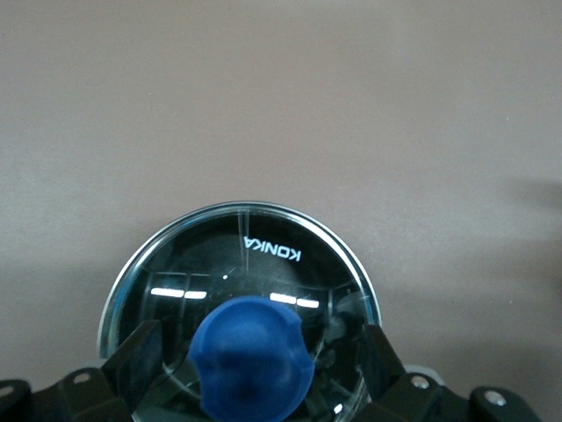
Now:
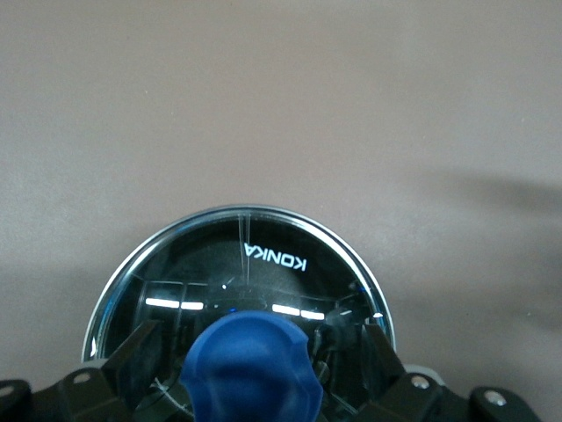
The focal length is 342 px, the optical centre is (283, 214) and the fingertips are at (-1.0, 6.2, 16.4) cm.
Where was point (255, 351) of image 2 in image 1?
[254, 332]
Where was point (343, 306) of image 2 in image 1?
[336, 294]
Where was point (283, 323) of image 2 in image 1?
[279, 307]
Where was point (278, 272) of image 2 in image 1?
[275, 263]
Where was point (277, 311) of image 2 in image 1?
[274, 299]
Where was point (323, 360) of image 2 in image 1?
[316, 343]
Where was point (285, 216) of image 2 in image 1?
[282, 212]
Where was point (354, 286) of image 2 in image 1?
[345, 276]
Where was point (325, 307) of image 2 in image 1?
[319, 295]
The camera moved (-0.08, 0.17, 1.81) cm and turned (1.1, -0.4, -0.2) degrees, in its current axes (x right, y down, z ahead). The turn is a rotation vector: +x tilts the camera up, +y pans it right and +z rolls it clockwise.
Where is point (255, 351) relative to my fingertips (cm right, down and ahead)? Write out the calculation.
In image 1: (254, 332)
Lens distortion: small
Corrected for the turn = (254, 332) rotated by (-1.1, 0.4, 0.2) degrees = (256, 339)
Shift in y = 339 - 351 = -12 px
Pixels from centre = 339 - 214 = 125 px
Depth = (focal length * move down - pixels from centre * move ahead) / shift = (342 * 0.17 - 125 * 1.81) / (-12) = (58.14 - 226.25) / (-12) = -168.11 / (-12) = 14.0 cm
Right of the camera = (x - centre x) * depth / focal length = (255 - 283) * 14.0 / 342 = -1.1 cm
Down from the camera = (y - centre y) * depth / focal length = (351 - 214) * 14.0 / 342 = 5.6 cm
Offset = (right, down, depth) - fingertips = (-1.1, 5.6, 14.0) - (-1.0, 6.2, 16.4) = (-0.1, -0.6, -2.4) cm
Is that point where the fingertips would close? yes
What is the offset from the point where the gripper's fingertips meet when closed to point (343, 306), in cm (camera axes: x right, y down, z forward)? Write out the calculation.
In image 1: (336, 294)
Lens distortion: small
Corrected for the turn = (336, 294) rotated by (-1.1, 0.4, 0.2) degrees = (338, 301)
Shift in x = 338 - 343 = -5 px, too small to triangulate
Estimated depth ≈ 20.8 cm
Right of the camera = (x - centre x) * depth / focal length = (343 - 283) * 20.8 / 342 = 3.6 cm
Down from the camera = (y - centre y) * depth / focal length = (306 - 214) * 20.8 / 342 = 5.6 cm
Offset = (right, down, depth) - fingertips = (3.6, 5.6, 20.8) - (-1.0, 6.2, 16.4) = (4.6, -0.6, 4.4) cm
Is that point where the fingertips would close? no
